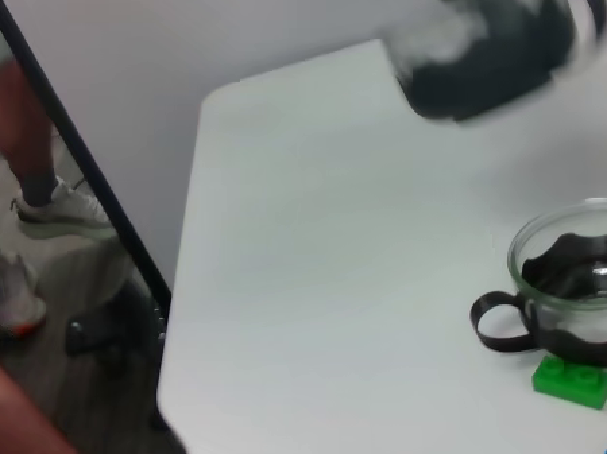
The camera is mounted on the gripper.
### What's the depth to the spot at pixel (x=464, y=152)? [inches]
Somewhere near 21.5 in.

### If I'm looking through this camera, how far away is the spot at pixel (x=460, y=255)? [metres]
About 0.465 m from the camera.

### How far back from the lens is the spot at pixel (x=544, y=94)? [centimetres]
About 57.2 cm from the camera.

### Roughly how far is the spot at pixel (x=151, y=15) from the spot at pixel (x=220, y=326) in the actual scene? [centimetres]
The distance is about 35.1 cm.

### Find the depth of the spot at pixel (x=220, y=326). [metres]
The depth is 0.485 m.

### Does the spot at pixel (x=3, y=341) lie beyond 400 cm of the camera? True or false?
false

